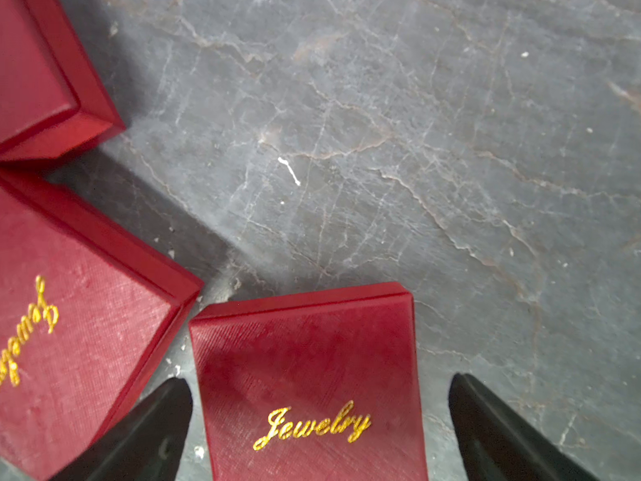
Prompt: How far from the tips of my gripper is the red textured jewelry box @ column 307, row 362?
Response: 11 millimetres

